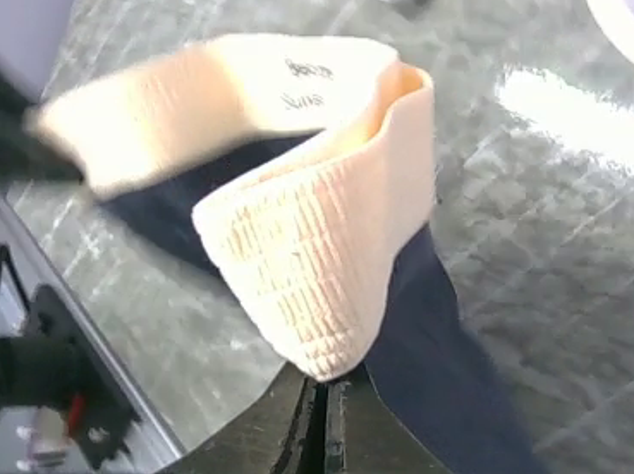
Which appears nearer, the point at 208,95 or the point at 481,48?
the point at 208,95

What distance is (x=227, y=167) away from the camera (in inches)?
9.66

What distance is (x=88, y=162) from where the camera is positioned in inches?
10.07

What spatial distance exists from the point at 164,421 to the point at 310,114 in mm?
370

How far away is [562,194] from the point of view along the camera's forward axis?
325mm

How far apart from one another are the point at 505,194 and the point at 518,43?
81mm

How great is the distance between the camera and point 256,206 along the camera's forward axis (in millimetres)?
110

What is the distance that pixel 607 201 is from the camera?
12.20 inches

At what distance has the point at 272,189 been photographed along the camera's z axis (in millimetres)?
109

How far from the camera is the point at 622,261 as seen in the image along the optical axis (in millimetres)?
301

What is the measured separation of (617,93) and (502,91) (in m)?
0.06

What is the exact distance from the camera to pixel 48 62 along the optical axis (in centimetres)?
74.2

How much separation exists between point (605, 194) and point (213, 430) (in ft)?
1.02

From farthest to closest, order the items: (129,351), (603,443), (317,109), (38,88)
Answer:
(38,88) > (129,351) > (603,443) > (317,109)

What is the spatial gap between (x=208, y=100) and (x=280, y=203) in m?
0.14

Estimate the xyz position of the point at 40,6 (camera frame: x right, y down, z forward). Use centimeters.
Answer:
(-28.8, -24.1, 73.1)

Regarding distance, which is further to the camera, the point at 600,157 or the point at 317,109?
the point at 600,157

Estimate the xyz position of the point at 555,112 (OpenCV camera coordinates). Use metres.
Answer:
(0.119, -0.062, 0.334)

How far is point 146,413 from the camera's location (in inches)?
21.18

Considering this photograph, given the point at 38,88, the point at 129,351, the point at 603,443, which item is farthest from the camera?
the point at 38,88

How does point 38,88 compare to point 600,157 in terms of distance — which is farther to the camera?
point 38,88

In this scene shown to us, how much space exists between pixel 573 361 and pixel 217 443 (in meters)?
0.26

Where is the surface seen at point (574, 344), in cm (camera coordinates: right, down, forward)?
(12.2, 5.1, 31.0)
